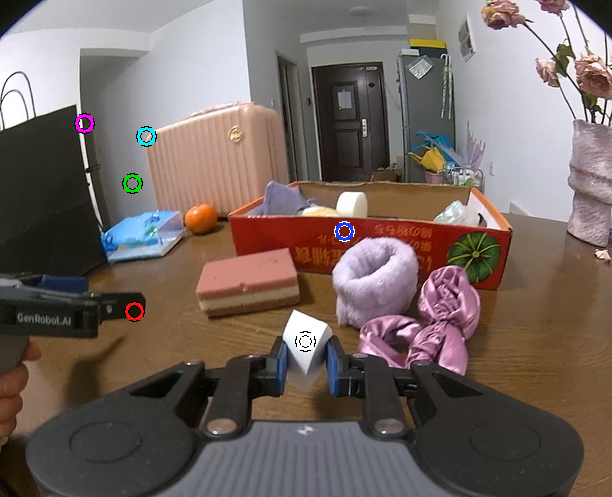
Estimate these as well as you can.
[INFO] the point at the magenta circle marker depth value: 2905 mm
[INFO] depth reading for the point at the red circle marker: 171 mm
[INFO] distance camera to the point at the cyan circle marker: 2778 mm
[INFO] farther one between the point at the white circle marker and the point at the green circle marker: The point at the green circle marker
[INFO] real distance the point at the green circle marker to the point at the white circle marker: 4051 mm
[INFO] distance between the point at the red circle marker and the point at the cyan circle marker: 3634 mm
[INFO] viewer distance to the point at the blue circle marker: 291 mm
